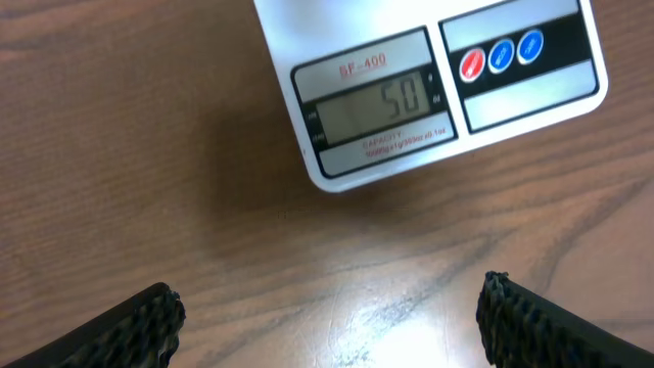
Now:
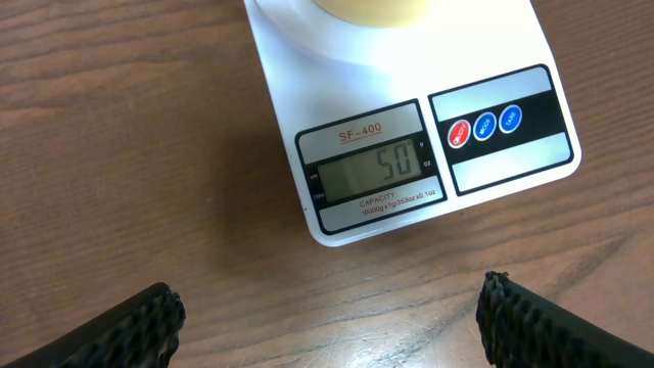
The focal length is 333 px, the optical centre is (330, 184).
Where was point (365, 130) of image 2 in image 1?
[368, 62]
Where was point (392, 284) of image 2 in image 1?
[399, 231]
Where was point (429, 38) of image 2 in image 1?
out of view
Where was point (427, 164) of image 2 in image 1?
[437, 99]
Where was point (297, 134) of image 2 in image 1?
[293, 68]
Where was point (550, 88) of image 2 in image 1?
[576, 9]
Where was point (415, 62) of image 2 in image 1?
out of view
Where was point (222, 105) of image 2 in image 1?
[209, 43]
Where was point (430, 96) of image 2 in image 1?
[441, 22]
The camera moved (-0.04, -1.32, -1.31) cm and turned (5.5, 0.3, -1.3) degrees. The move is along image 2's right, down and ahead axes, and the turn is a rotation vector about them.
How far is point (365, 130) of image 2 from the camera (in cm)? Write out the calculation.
In image 1: (368, 62)
Lens distortion: small
With the camera's turn undone = (368, 62) rotated by (-5.5, -0.3, 1.3) degrees = (367, 98)
Disparity in y = 98 - 130 = -32 px
Pixels from centre = 98 - 184 = -86 px
Depth = (focal length * move down - pixels from centre * move ahead) / disparity = (333 * (-1.32) - (-86) * (-1.31)) / (-32) = (-439.56 - 112.66) / (-32) = -552.22 / (-32) = 17.3 cm
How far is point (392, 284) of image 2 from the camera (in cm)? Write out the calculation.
In image 1: (399, 231)
Lens distortion: small
With the camera's turn undone = (399, 231) rotated by (-5.5, -0.3, 1.3) degrees = (397, 266)
Disparity in y = 266 - 284 = -18 px
Pixels from centre = 266 - 184 = 82 px
Depth = (focal length * move down - pixels from centre * move ahead) / disparity = (333 * (-1.32) - 82 * (-1.31)) / (-18) = (-439.56 - (-107.42)) / (-18) = -332.14 / (-18) = 18.5 cm
